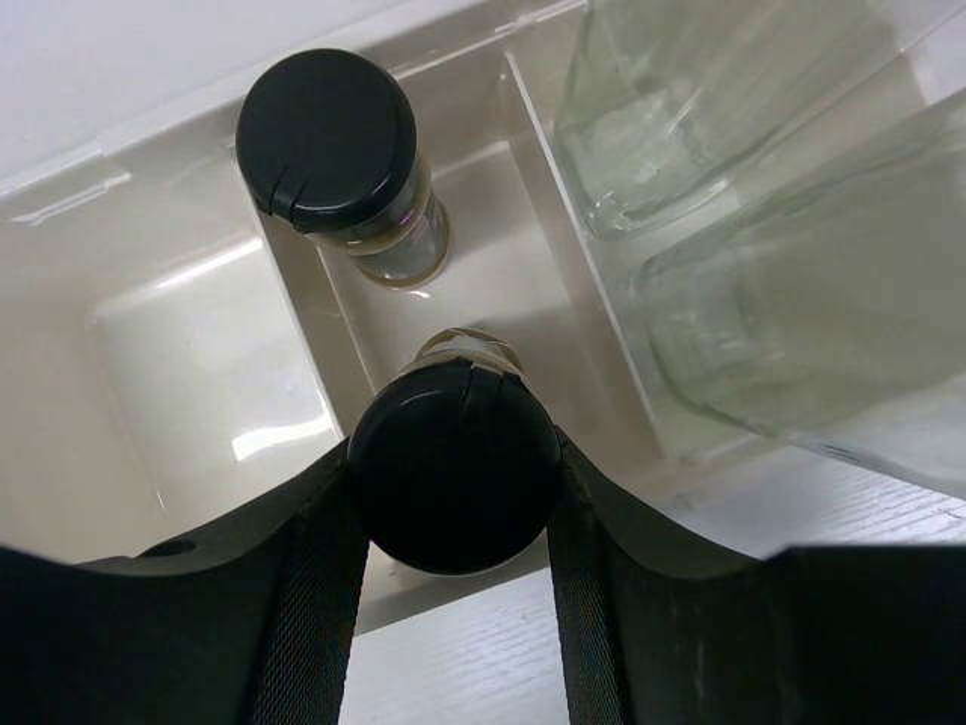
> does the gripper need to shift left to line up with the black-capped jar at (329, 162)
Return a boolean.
true
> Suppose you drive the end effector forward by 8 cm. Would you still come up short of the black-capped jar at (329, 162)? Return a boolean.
false
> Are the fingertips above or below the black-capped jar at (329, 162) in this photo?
below
